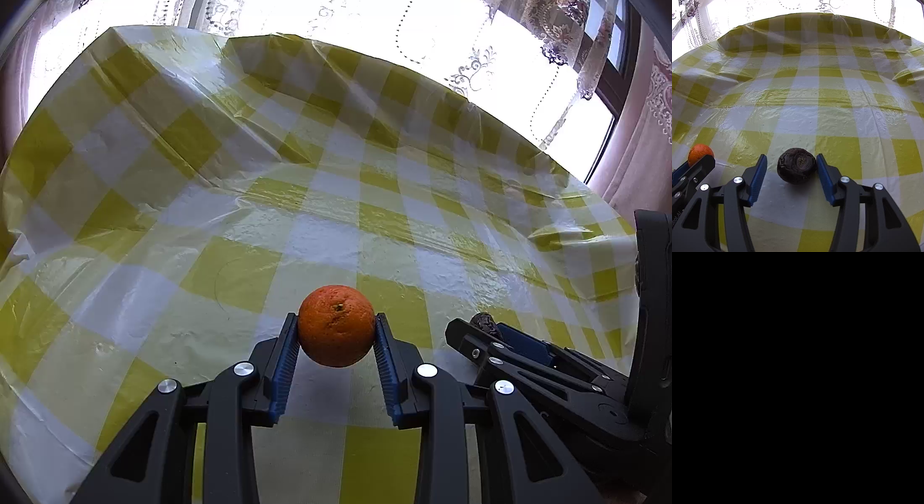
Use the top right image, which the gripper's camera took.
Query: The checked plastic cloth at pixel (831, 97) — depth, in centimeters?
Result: 20.1
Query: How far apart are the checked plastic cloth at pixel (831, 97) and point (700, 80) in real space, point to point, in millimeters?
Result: 330
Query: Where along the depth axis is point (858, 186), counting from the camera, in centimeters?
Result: 6.7
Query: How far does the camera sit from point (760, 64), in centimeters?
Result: 32.1
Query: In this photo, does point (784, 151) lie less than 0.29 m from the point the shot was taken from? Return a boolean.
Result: True
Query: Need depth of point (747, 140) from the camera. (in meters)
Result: 0.160
